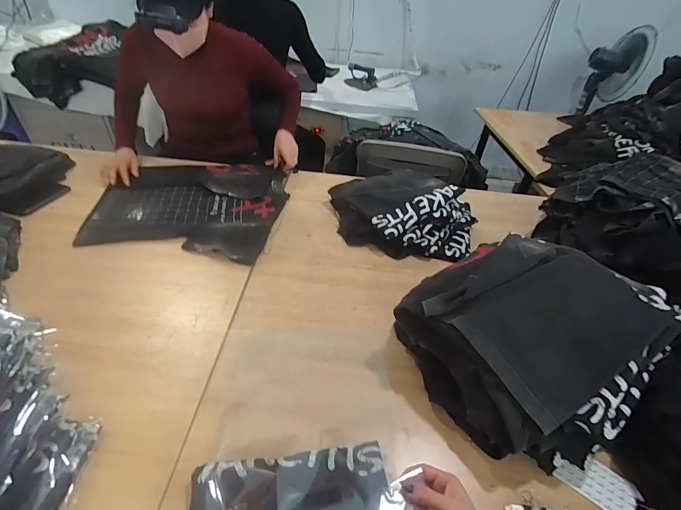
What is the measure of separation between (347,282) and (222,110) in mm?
734

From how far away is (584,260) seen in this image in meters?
0.56

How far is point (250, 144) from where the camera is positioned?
124.4cm

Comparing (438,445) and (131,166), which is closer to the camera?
(438,445)

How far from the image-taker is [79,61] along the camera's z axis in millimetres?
1610

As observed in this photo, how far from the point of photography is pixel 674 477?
0.47 m

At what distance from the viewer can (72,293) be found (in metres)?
0.73

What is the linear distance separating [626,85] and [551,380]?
214.4 cm

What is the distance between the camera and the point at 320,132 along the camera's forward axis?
2.00 metres

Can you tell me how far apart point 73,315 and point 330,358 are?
51.3 centimetres

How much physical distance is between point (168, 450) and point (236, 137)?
988 millimetres

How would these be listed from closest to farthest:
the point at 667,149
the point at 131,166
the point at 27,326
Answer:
the point at 27,326 < the point at 131,166 < the point at 667,149

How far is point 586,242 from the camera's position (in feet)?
2.68

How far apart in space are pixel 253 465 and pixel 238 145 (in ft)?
3.42

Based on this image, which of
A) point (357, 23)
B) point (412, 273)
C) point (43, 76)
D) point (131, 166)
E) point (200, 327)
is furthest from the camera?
point (357, 23)

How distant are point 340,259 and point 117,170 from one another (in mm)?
732

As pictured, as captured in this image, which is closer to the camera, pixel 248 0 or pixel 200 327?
pixel 200 327

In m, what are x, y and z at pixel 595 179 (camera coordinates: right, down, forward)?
(0.608, -0.180, 0.831)

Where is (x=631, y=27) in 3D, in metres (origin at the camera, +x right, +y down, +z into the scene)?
(1.555, -1.219, 1.861)

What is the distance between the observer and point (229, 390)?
61.7cm

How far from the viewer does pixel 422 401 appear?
0.61m

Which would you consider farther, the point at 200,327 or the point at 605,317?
the point at 200,327

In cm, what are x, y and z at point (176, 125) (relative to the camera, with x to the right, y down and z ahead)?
(-55.6, -43.9, 117.9)
